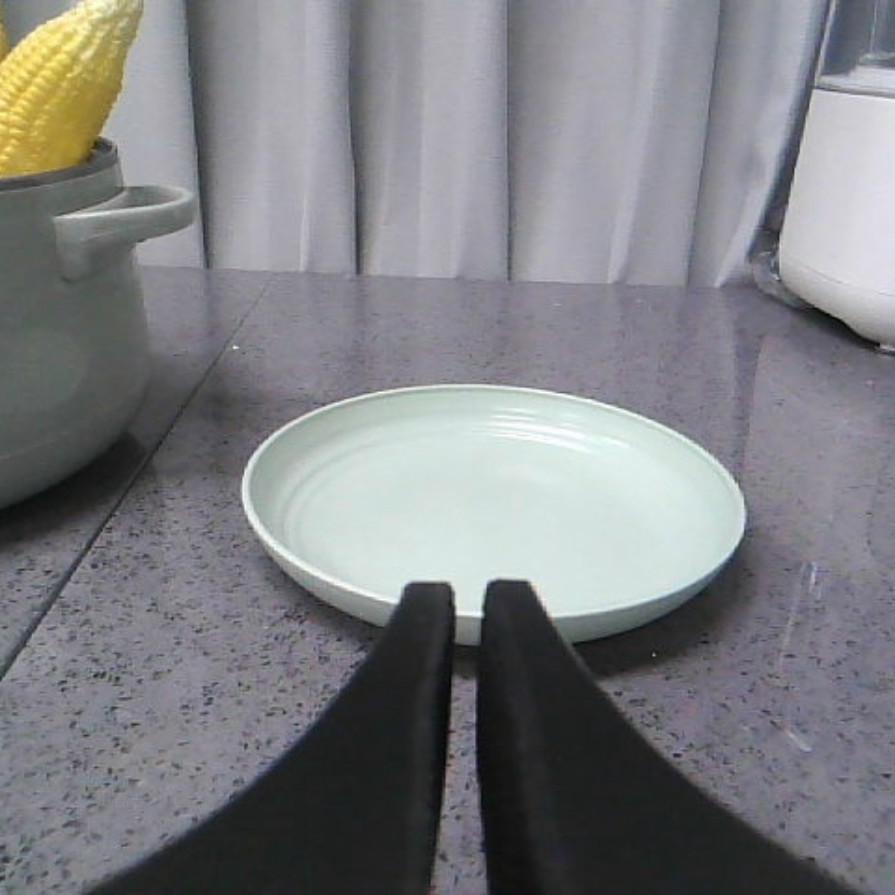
If the end effector should aim straight at the corn @ (34, 120), what in-plane move is needed? No need to be exact. Write numbers in words.
Left by sixteen centimetres; up by five centimetres.
In this wrist-cam shot, is the pot on the left or the right side of the fingers?
Left.
What is the depth gap between the gripper fingertips and the corn @ (34, 120), along the approach direction only? No need to be exact. Write numbers in words.
Twenty-eight centimetres.
If the gripper moves 11 centimetres in the direction it points, is it still short of the plate, or not? True or false?
True.
How far must the jaws travel forward to reach the level of the pot? No need to be exact. Write numbers in words.
Twenty-three centimetres.
